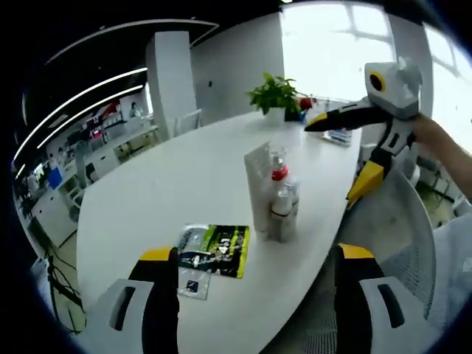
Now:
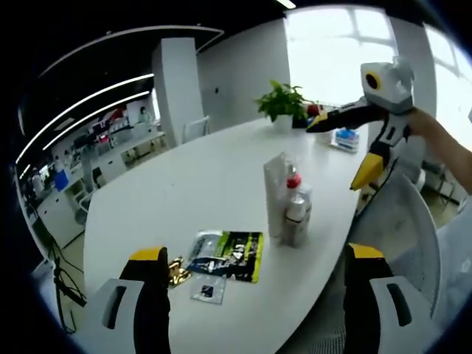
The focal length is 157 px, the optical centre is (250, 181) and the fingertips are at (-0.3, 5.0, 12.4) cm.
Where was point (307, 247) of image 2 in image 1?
[295, 242]
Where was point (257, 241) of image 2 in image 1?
[243, 235]
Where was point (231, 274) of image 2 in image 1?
[216, 269]
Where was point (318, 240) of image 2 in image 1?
[307, 235]
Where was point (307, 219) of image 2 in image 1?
[295, 213]
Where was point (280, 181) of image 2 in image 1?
[265, 173]
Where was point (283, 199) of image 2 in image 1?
[268, 192]
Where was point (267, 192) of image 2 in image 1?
[250, 185]
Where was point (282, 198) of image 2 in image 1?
[266, 191]
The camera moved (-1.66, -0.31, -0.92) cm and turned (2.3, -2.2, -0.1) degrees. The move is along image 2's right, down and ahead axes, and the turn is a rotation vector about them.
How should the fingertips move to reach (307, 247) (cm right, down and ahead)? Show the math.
In image 1: (295, 242)
Lens distortion: too large to triangulate
Depth ≈ 28.3 cm
Right of the camera ≈ 11.5 cm
Down from the camera ≈ 13.4 cm
Offset = (right, down, depth) - fingertips = (11.5, 13.4, 28.3) - (-0.3, 5.0, 12.4) = (11.8, 8.4, 15.9) cm
Between the fingers? no
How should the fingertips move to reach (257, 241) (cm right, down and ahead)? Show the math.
In image 1: (243, 235)
Lens distortion: small
With the camera's turn undone = (243, 235) rotated by (-2.3, 2.2, 0.1) degrees = (249, 242)
Shift in x = 249 - 257 = -8 px, too small to triangulate
Depth ≈ 31.3 cm
Right of the camera ≈ 1.5 cm
Down from the camera ≈ 12.7 cm
Offset = (right, down, depth) - fingertips = (1.5, 12.7, 31.3) - (-0.3, 5.0, 12.4) = (1.8, 7.7, 18.9) cm
Between the fingers? no
